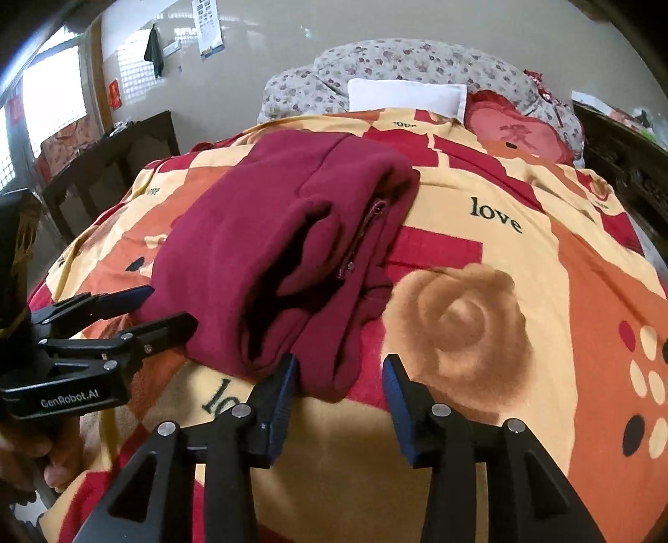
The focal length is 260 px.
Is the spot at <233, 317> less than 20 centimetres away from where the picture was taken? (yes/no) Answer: yes
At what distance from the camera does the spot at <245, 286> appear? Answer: 11.3 centimetres
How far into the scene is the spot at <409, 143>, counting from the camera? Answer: 38.7 centimetres
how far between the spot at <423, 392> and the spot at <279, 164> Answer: 21.4 centimetres
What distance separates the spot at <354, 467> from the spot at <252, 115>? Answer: 157.1 centimetres
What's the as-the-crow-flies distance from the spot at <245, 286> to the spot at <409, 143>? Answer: 42.0 centimetres
